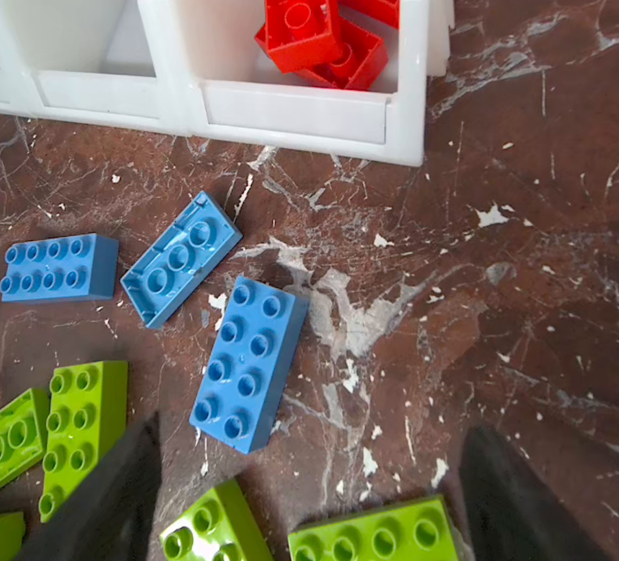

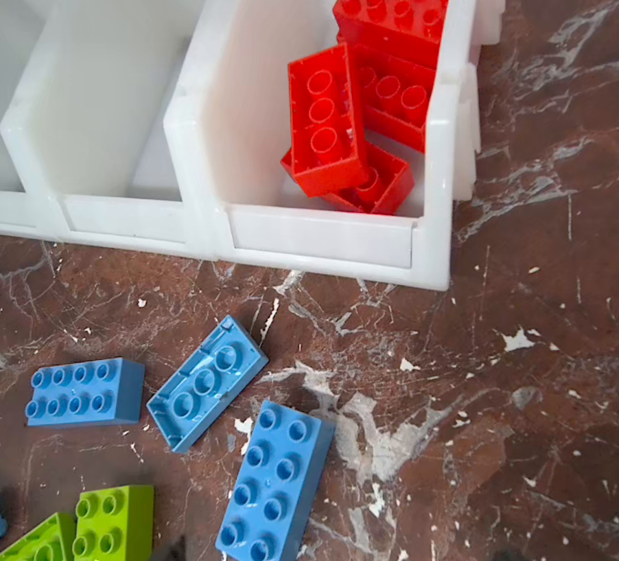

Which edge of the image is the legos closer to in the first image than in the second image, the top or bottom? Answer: Top.
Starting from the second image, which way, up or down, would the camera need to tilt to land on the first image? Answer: Down.
